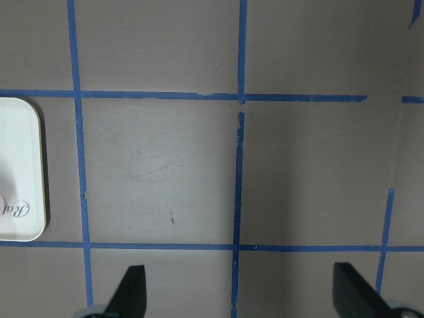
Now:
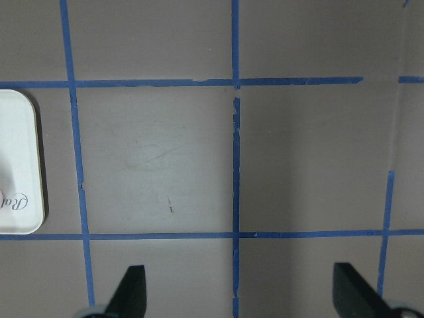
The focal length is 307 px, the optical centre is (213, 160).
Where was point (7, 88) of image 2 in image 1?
[12, 96]
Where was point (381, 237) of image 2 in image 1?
[379, 253]
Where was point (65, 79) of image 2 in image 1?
[71, 88]
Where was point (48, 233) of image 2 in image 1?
[48, 241]
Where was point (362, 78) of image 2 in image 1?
[366, 97]
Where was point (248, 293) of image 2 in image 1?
[246, 305]
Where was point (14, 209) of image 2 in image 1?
[15, 215]
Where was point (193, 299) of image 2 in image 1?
[191, 309]
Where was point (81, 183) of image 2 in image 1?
[84, 192]
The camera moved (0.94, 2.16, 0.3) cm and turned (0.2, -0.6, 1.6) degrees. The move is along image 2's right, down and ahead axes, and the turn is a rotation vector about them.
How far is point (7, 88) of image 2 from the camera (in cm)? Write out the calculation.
In image 1: (12, 96)
Lens distortion: small
Without the rotation = (12, 96) rotated by (-0.2, 0.6, -1.6) degrees = (15, 103)
Parallax in y = 103 - 88 = 15 px
Pixels from centre = 103 - 160 = -57 px
Depth = (focal length * move down - pixels from centre * move ahead) / parallax = (307 * 2.16 - (-57) * 0.3) / 15 = (663.12 - (-17.1)) / 15 = 680.22 / 15 = 45.3 cm
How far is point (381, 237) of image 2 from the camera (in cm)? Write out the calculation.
In image 1: (379, 253)
Lens distortion: small
Without the rotation = (379, 253) rotated by (-0.2, 0.6, -1.6) degrees = (386, 250)
Parallax in y = 250 - 237 = 13 px
Pixels from centre = 250 - 160 = 90 px
Depth = (focal length * move down - pixels from centre * move ahead) / parallax = (307 * 2.16 - 90 * 0.3) / 13 = (663.12 - 27) / 13 = 636.12 / 13 = 48.9 cm
